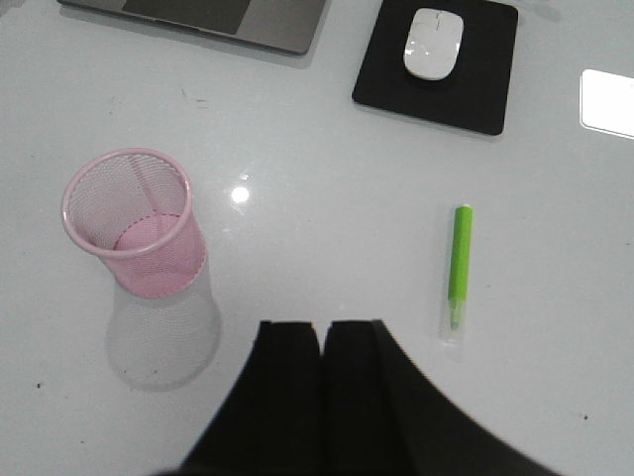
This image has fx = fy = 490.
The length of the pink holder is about 4.8 inches.
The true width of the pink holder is 3.3 inches.
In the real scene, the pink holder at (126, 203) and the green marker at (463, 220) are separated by 11.7 inches, point to point.
